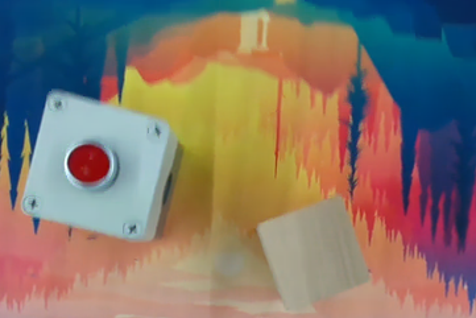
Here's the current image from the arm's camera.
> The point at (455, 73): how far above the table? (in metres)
about 0.000 meters
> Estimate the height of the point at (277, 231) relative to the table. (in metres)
about 0.053 meters
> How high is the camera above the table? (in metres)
about 0.440 meters
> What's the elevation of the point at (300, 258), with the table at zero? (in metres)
about 0.054 meters
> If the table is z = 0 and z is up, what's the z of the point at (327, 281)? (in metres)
about 0.055 meters
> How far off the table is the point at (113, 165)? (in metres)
about 0.094 meters
